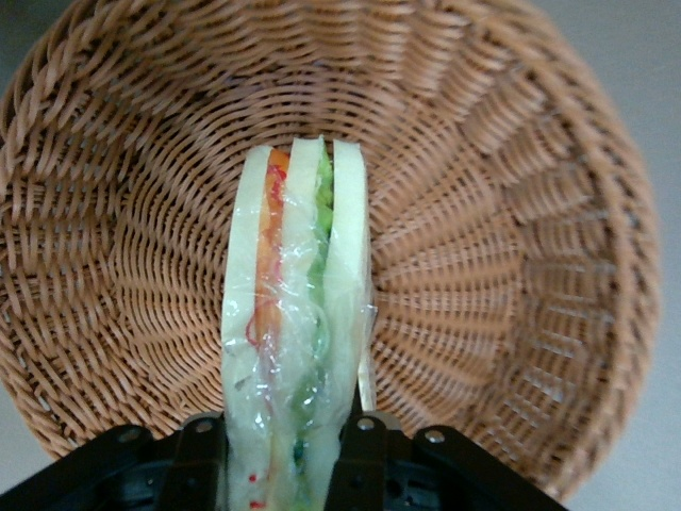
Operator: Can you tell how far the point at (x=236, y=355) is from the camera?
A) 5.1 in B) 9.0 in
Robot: A) 5.1 in
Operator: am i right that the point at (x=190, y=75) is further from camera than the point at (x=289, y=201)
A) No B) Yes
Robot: B) Yes
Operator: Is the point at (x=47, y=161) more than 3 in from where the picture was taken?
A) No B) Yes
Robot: B) Yes
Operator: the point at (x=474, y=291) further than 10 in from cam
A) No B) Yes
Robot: A) No
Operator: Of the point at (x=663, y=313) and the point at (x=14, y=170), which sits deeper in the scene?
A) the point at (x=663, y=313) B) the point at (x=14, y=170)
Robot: A) the point at (x=663, y=313)
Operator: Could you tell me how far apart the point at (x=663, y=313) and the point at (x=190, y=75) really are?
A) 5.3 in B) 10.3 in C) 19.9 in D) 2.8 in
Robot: B) 10.3 in
